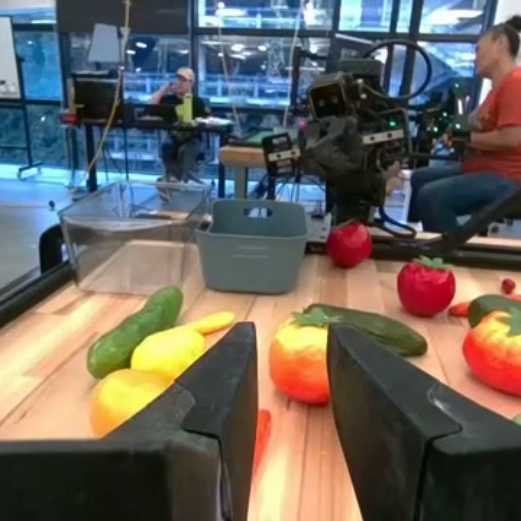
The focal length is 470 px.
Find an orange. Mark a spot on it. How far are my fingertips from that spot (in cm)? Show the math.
Where the fingertips would meet: pixel (292, 347), depth ~ 11.0 cm
Orange: pixel (130, 388), depth ~ 31.5 cm
Forward = object depth - fingertip depth = 31.5 - 11.0 = 20.5 cm
Right of the fingertips ~ -9.0 cm
Down from the fingertips ~ 6.3 cm
Total distance = sqrt(forward**2 + right**2 + down**2) = sqrt(20.5**2 + (-9.0)**2 + 6.3**2) = 23.3 cm
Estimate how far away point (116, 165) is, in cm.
443.2
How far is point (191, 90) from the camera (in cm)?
399.7
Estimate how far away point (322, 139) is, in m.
0.54
